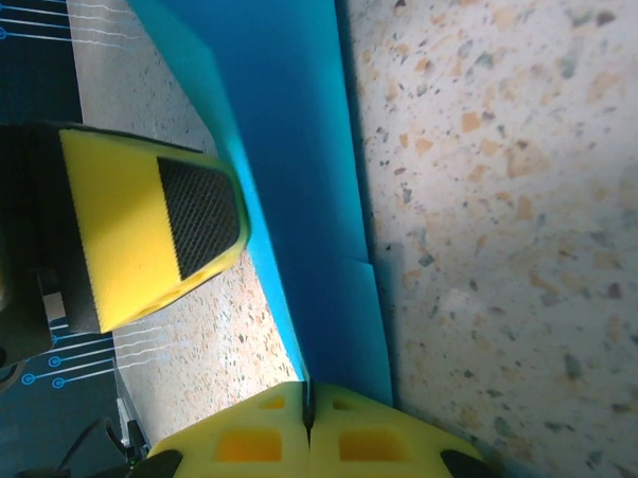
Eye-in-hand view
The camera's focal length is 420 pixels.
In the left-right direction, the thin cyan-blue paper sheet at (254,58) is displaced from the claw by 12 millimeters to the left.
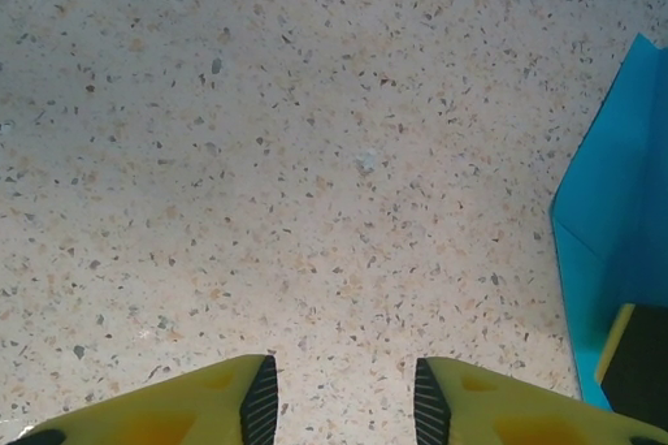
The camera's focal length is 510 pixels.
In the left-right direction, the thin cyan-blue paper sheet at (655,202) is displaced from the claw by 137 millimeters to the right.
